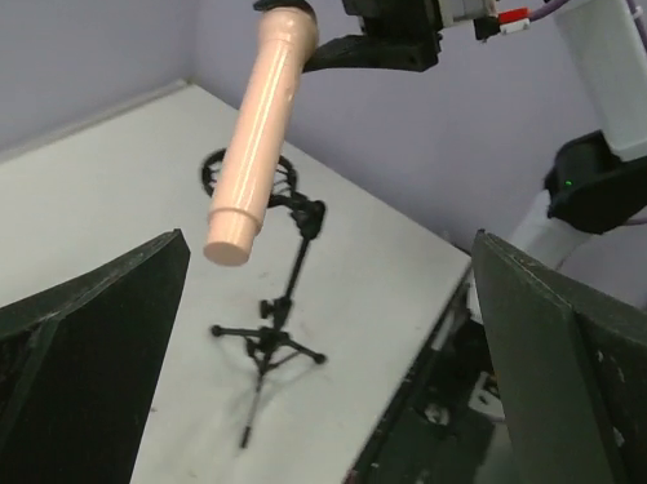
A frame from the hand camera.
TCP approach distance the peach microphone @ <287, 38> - 0.23 metres
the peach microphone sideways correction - 0.04 metres left
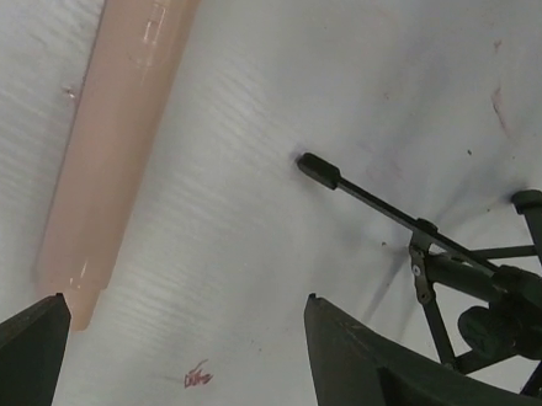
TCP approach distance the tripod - 0.02 metres
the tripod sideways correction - 0.14 metres right
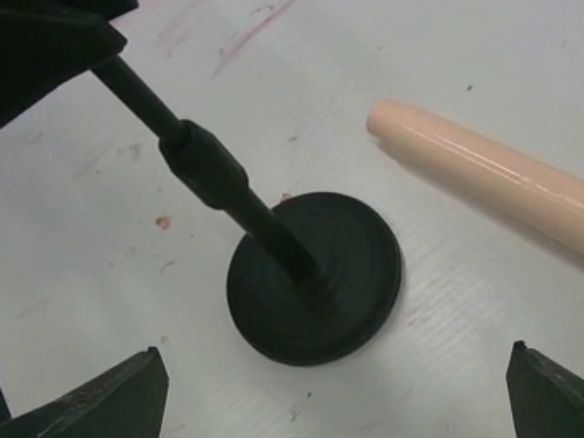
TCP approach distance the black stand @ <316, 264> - 0.17 metres
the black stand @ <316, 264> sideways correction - 0.02 metres left
